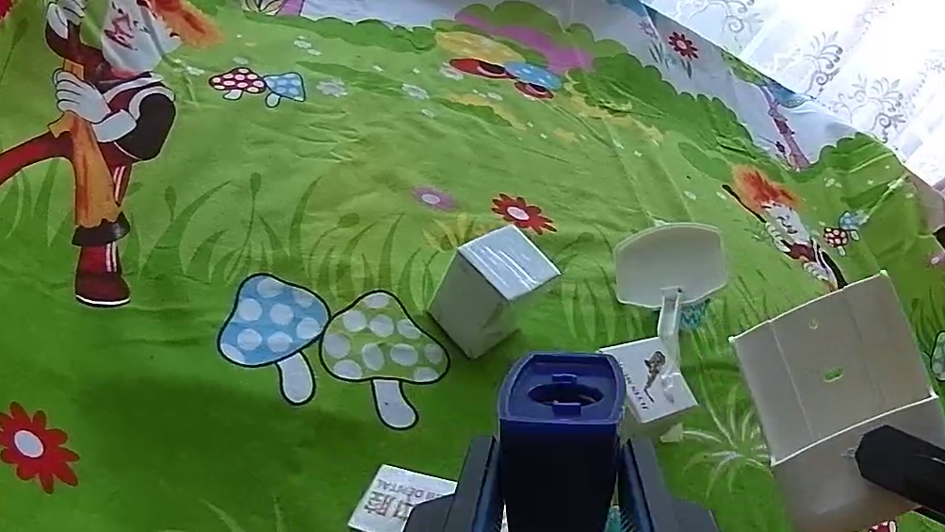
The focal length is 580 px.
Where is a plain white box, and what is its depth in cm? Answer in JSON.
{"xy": [492, 290], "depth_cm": 24.2}
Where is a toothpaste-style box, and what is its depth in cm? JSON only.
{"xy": [393, 501], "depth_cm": 19.1}
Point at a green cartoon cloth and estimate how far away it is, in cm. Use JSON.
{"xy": [144, 355], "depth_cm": 18.5}
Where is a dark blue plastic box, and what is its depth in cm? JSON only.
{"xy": [558, 444], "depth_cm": 10.9}
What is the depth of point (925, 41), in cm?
78.7
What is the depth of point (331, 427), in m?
0.21
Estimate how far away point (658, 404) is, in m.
0.25
